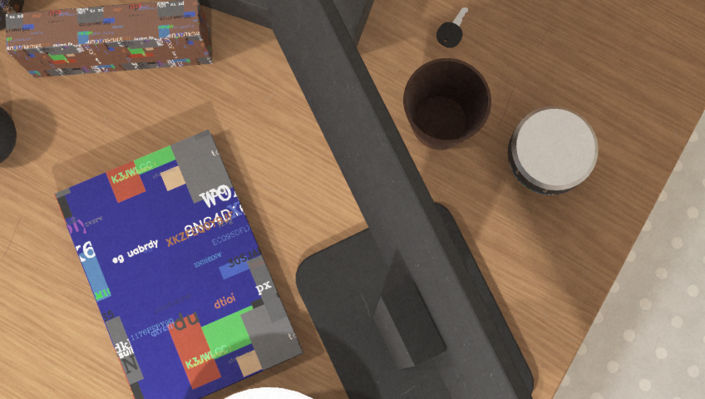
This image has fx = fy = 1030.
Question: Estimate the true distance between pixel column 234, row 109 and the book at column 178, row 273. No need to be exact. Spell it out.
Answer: eighteen centimetres

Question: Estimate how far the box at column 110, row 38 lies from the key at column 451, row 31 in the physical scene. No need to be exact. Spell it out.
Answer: thirty-four centimetres

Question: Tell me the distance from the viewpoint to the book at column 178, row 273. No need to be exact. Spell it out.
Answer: one hundred centimetres

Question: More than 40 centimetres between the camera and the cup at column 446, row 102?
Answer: yes

